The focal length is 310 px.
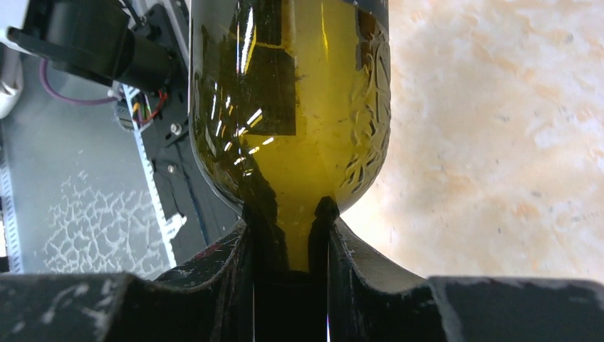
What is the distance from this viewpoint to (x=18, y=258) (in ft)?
1.745

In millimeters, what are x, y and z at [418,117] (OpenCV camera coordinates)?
(100, -48, 265)

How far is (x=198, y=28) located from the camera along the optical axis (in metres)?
0.102

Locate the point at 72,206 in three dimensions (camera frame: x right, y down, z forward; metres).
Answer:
(-0.360, 0.053, 0.477)

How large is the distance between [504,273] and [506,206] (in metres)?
0.051

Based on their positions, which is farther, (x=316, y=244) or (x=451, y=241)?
(x=451, y=241)

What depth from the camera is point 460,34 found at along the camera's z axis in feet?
0.835

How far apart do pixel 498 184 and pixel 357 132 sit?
18.9 cm

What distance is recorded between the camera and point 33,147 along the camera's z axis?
0.547 metres

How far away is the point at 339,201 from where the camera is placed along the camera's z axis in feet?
0.350

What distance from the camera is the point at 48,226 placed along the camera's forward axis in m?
0.502

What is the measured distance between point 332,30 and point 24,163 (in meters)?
0.694

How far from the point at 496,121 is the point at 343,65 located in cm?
19.8

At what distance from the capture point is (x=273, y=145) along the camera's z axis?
97mm

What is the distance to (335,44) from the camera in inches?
3.72

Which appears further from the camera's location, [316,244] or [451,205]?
[451,205]

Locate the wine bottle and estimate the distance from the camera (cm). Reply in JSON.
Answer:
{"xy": [285, 107], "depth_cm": 9.5}

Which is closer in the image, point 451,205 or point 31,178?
point 451,205
